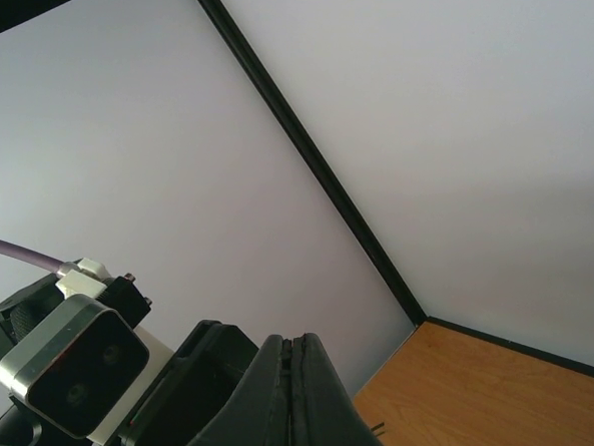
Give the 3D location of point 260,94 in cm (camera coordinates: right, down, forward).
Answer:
(-7.5, -26.6, 80.6)

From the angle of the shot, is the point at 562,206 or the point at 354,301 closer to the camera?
the point at 562,206

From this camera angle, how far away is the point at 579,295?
52.8cm

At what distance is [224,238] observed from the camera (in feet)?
2.559

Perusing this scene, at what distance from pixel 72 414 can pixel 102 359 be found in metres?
0.022

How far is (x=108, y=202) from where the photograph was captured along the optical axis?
27.10 inches

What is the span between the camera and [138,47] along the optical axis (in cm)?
70.7

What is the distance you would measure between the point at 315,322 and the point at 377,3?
625 millimetres

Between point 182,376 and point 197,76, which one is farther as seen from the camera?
point 197,76

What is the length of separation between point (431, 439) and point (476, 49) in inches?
23.01

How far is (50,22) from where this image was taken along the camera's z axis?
648mm

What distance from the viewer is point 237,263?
793mm

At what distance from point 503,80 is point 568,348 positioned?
0.446 m

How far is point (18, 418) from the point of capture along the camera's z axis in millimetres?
253

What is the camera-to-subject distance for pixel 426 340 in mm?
843

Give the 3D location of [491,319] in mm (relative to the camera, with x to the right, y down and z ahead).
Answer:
(359, 177, 729)

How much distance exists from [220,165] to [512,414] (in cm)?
65.0

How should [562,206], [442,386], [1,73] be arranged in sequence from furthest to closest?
[442,386] > [1,73] > [562,206]

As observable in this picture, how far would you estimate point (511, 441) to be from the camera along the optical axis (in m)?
0.569

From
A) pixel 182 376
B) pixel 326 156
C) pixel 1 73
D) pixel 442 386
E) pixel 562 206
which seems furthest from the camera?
pixel 326 156

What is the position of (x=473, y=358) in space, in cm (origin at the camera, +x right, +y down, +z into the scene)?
(32.7, 25.1, 73.2)

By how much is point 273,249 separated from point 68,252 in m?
0.380

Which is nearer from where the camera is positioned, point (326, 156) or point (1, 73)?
point (1, 73)
